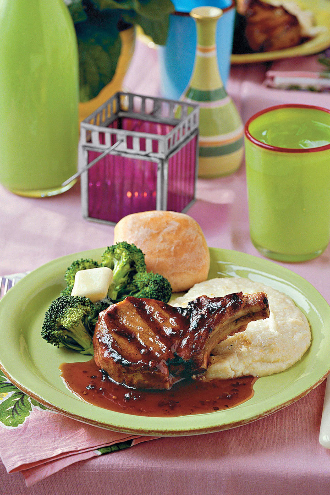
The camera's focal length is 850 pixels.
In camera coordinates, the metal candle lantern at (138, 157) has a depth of 80 centimeters.
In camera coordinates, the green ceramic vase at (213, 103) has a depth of 89 centimeters.
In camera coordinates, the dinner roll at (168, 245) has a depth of 74 centimeters.
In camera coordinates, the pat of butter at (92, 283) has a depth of 68 centimeters.
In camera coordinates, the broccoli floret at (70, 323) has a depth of 64 centimeters.
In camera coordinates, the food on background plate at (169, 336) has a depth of 61 centimeters.
